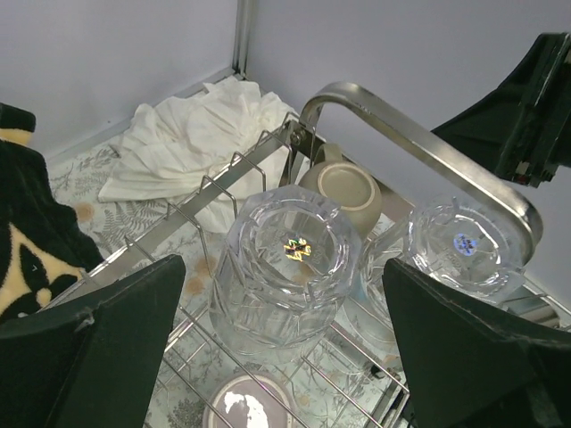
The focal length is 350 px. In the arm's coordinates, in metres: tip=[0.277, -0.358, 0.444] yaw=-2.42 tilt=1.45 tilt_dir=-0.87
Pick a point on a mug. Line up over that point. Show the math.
Mug: pixel (335, 178)
Going straight down, the gripper lands at: (272, 274)
Error right in the picture ≈ 0.048 m
Error up in the picture ≈ 0.087 m
Picture right, in the arm's axes = (cos(yaw), sin(yaw)) = (cos(-2.42), sin(-2.42)) = (-0.751, -0.661)
Picture up, in the arm's axes = (-sin(yaw), cos(yaw)) = (0.661, -0.751)
Move = error right * picture right + error up * picture up = 0.048 * (-0.751, -0.661) + 0.087 * (0.661, -0.751) = (0.021, -0.097) m
Goal = tip + move = (0.277, -0.358) + (0.021, -0.097) = (0.298, -0.455) m
Distance to move = sqrt(0.021^2 + (-0.097)^2) = 0.099 m
Lined up to begin with (within 0.02 m)? 0.099 >= 0.02, so no
